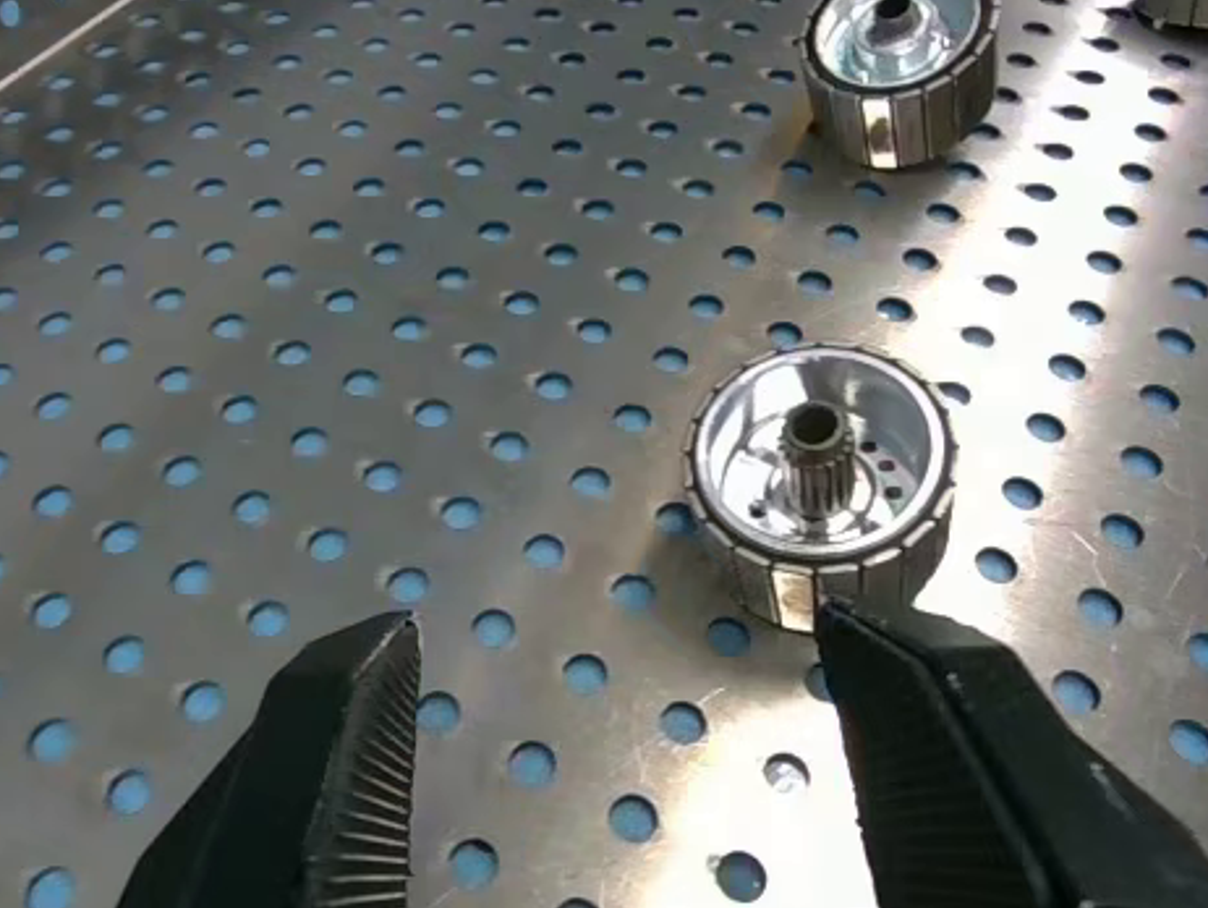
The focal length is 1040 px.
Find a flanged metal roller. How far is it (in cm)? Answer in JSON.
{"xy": [900, 37], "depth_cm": 22.7}
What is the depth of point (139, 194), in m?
0.27
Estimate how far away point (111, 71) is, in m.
0.30
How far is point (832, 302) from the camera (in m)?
0.23
